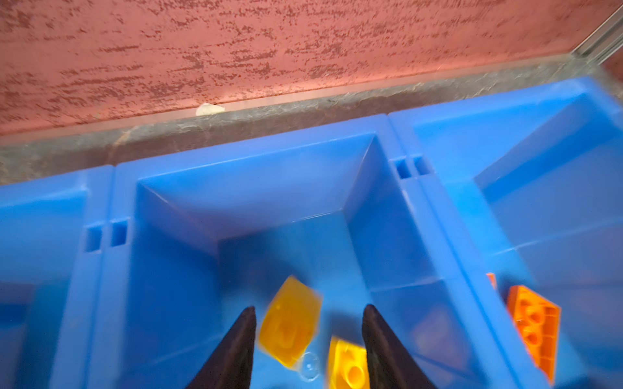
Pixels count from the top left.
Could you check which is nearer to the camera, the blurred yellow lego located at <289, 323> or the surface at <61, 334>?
The surface at <61, 334>
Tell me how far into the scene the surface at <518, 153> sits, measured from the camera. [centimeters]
19.2cm
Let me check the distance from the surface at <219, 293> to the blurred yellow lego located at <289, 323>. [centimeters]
8.3cm
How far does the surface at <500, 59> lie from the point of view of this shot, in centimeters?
35.3cm
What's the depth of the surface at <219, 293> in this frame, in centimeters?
18.7cm
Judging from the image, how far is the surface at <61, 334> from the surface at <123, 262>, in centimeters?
2.9cm
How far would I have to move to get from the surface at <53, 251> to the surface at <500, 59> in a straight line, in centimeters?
57.4cm
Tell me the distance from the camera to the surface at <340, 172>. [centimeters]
15.3cm
